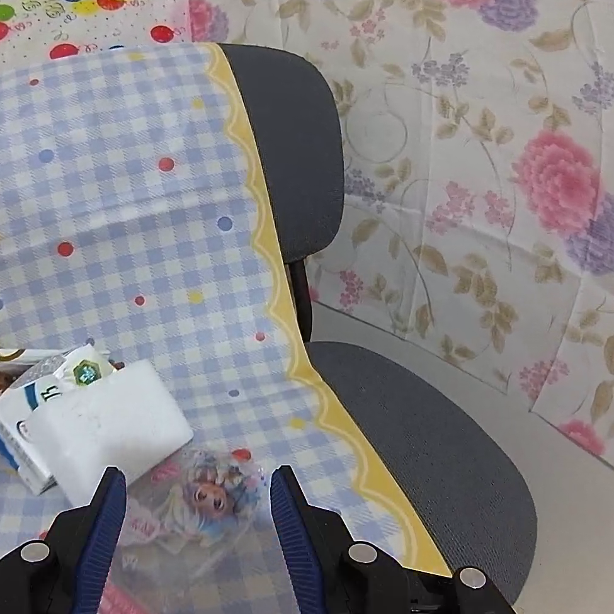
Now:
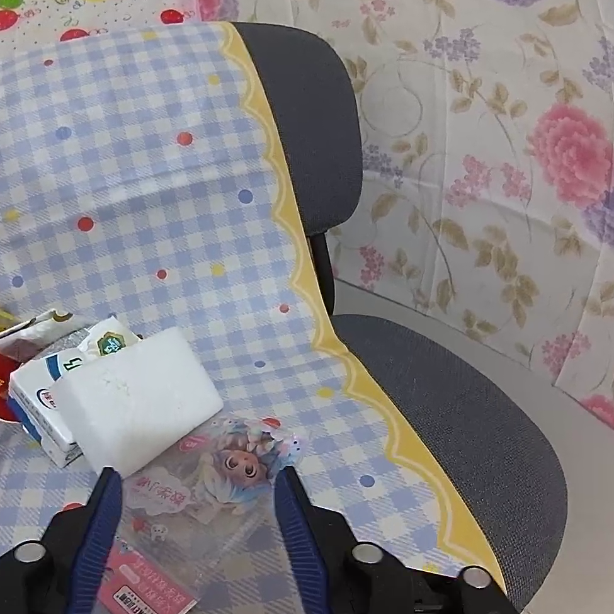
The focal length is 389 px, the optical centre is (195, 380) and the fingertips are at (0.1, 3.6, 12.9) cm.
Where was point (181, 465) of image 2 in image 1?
[152, 497]
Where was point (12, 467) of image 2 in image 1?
out of view
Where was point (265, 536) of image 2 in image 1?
[232, 567]
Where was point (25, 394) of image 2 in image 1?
[3, 423]
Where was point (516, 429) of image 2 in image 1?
[488, 462]
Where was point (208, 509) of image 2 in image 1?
[177, 540]
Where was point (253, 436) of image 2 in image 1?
[222, 469]
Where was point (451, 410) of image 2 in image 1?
[421, 442]
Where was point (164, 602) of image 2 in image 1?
out of view
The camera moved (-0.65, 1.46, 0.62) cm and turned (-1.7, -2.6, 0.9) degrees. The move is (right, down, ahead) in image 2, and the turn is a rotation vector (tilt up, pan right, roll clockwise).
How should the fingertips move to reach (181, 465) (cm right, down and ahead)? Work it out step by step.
Same point in image 1: (152, 497)
Lens distortion: too large to triangulate
Estimated depth ≈ 22.7 cm
Right of the camera = (x - centre x) · depth / focal length = (181 - 195) · 22.7 / 389 = -0.8 cm
Down from the camera = (y - centre y) · depth / focal length = (465 - 380) · 22.7 / 389 = 5.0 cm
Offset = (right, down, depth) - fingertips = (-0.8, 5.0, 22.7) - (0.1, 3.6, 12.9) = (-0.9, 1.4, 9.8) cm
Between the fingers? no
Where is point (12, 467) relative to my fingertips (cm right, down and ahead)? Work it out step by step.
Same point in image 1: out of view, so can't triangulate
Estimated depth ≈ 25.3 cm
Right of the camera ≈ -13.2 cm
Down from the camera ≈ 6.3 cm
Offset = (right, down, depth) - fingertips = (-13.2, 6.3, 25.3) - (0.1, 3.6, 12.9) = (-13.3, 2.7, 12.4) cm
Between the fingers? no
